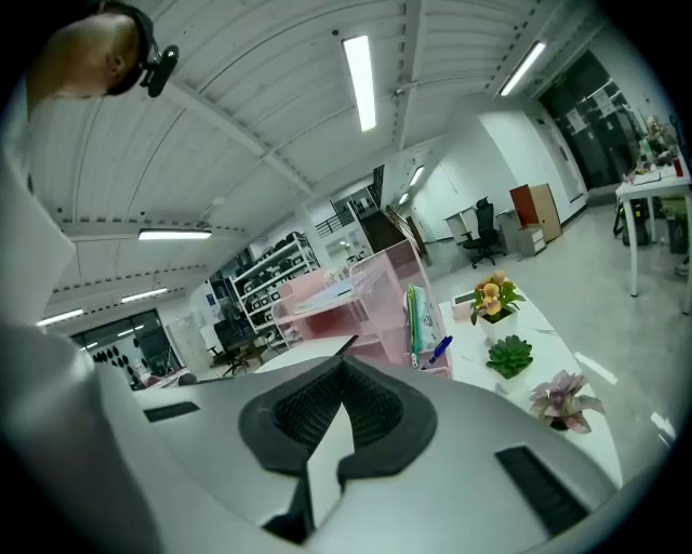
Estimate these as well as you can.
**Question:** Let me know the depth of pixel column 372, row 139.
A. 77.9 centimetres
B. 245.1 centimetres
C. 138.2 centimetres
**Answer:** B. 245.1 centimetres

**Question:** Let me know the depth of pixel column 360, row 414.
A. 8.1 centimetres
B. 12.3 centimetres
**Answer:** A. 8.1 centimetres

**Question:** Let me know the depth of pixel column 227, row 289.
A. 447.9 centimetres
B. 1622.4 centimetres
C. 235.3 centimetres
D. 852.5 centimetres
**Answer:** A. 447.9 centimetres

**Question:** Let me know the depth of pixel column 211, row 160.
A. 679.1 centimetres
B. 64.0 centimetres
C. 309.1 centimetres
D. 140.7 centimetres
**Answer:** D. 140.7 centimetres

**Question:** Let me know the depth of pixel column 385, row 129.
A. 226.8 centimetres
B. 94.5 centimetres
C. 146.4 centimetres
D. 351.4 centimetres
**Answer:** A. 226.8 centimetres

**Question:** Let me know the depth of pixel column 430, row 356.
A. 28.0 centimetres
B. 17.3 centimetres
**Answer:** A. 28.0 centimetres

